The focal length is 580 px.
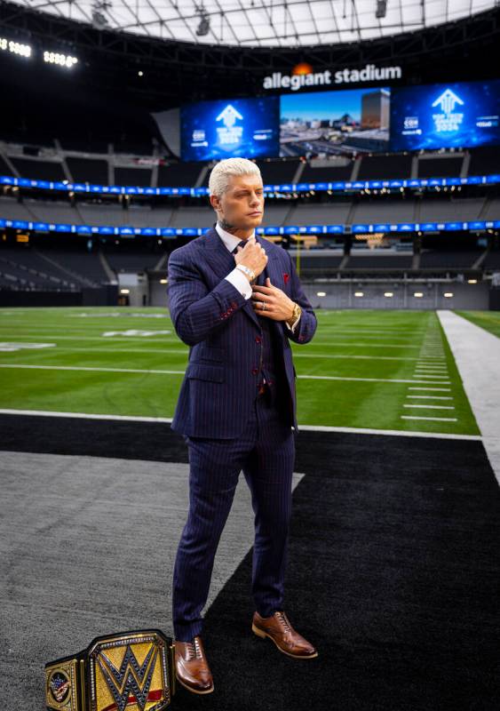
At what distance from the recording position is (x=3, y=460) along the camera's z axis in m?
5.00

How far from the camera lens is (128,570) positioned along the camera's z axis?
3.06m

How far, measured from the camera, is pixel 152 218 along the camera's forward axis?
6316 centimetres

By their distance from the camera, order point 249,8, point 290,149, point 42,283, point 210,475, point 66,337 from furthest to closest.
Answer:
1. point 290,149
2. point 42,283
3. point 249,8
4. point 66,337
5. point 210,475

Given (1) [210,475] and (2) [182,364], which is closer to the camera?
(1) [210,475]

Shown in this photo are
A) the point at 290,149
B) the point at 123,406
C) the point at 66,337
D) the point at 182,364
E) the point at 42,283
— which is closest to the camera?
the point at 123,406

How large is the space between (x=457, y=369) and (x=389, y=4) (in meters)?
36.4

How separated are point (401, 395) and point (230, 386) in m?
6.45

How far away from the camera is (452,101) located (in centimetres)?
5175

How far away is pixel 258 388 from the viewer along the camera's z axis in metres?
2.34

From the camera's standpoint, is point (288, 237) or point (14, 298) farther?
point (288, 237)

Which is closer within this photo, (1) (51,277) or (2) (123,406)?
(2) (123,406)

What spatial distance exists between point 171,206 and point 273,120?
1524 cm

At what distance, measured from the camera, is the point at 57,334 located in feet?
61.2

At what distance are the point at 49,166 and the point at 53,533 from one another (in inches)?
2511

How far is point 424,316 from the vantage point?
1391 inches

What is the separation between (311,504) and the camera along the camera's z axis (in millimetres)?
4055

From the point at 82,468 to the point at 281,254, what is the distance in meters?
3.04

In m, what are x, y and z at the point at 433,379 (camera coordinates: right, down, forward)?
(3.10, 0.41, 9.76)

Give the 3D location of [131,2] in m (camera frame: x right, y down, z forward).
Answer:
(-7.79, -23.27, 38.09)

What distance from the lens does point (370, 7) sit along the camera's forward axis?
1513 inches

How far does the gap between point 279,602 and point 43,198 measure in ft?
215

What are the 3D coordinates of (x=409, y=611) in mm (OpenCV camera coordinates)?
(748, 1199, 2705)
